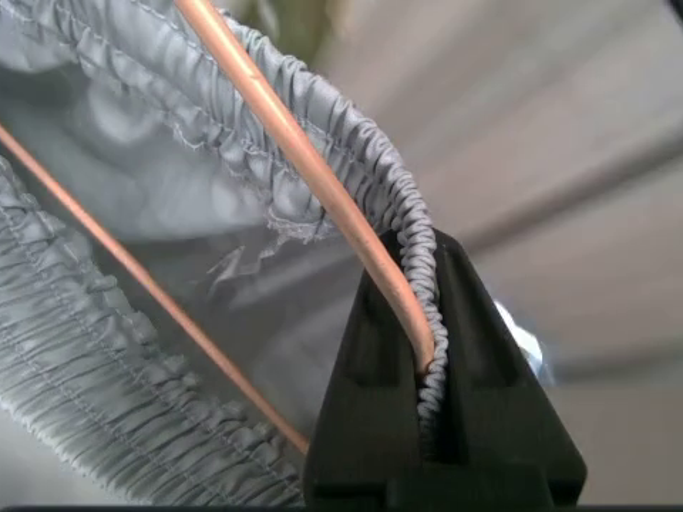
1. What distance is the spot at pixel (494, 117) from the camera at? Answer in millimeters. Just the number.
1155
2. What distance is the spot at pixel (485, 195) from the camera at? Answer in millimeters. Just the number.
1351
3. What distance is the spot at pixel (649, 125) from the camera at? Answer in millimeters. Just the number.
1007
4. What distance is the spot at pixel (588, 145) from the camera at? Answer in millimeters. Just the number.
1108
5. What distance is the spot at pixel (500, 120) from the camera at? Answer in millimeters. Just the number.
1154
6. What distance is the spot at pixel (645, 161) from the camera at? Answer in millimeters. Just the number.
1068
